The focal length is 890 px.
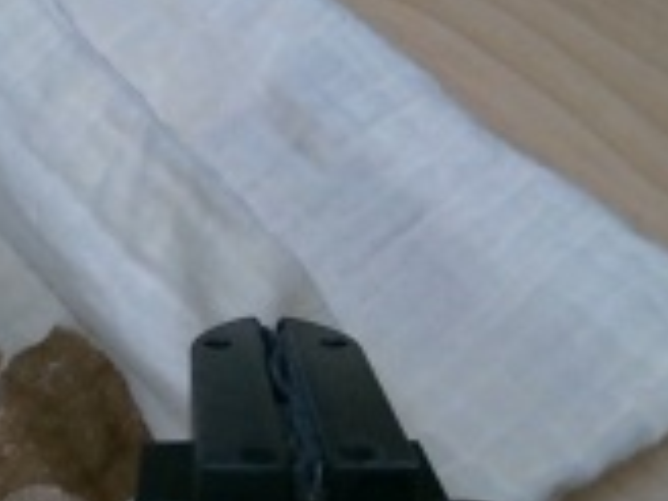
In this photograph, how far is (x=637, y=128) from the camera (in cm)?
20.3

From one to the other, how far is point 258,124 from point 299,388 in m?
0.114

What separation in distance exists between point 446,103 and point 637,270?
0.054 meters

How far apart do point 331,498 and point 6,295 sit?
0.375 feet

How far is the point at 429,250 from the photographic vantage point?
0.179 metres

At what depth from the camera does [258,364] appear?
9.5 cm

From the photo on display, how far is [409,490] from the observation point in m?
0.076

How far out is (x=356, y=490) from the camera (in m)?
0.075

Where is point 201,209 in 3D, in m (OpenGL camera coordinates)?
(-0.022, 0.006, -0.143)

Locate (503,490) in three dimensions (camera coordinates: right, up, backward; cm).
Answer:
(2.6, -3.8, -14.3)

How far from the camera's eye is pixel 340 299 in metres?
0.172

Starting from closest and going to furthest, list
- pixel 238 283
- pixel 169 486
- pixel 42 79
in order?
pixel 169 486, pixel 238 283, pixel 42 79

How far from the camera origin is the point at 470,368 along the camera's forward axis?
165 mm

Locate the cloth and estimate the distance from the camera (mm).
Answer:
(189,107), 197 mm

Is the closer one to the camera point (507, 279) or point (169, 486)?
point (169, 486)

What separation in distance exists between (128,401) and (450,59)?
11.1 centimetres

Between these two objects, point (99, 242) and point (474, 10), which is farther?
point (474, 10)

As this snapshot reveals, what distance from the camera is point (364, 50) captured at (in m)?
0.206
